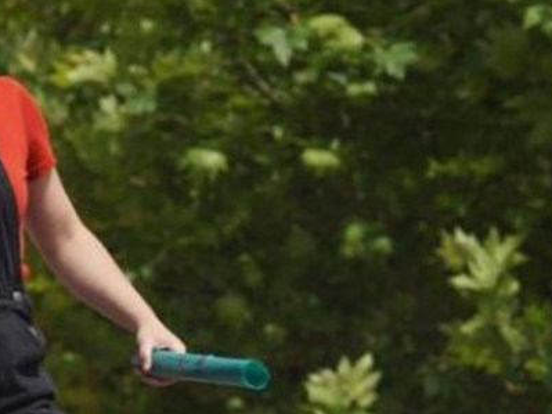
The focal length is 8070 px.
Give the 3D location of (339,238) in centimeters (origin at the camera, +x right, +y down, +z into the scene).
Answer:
(21, 10, 2661)

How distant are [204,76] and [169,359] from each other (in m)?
13.7

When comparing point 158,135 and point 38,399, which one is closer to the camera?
point 38,399

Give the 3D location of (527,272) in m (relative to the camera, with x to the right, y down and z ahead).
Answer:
(0.78, 0.20, 25.12)

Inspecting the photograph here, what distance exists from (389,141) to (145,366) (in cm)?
1403

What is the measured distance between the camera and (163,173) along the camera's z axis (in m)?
27.2

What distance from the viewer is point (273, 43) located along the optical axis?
2549cm

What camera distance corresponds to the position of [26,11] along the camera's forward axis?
93.2 feet

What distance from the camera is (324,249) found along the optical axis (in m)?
26.9

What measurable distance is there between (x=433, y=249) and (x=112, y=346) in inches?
52.6

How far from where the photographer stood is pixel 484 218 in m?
26.1

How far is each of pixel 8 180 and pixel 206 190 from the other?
1445 cm

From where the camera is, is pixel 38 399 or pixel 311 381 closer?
pixel 38 399

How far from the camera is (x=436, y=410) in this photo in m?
25.9

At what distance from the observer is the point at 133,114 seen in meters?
26.4

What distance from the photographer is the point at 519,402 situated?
25527mm

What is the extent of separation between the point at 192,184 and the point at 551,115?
9.49ft

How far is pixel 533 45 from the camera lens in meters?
24.8

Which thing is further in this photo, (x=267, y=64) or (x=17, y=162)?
(x=267, y=64)

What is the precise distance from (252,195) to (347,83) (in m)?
1.24

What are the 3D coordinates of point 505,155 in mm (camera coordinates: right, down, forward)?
(742, -165, 26044)
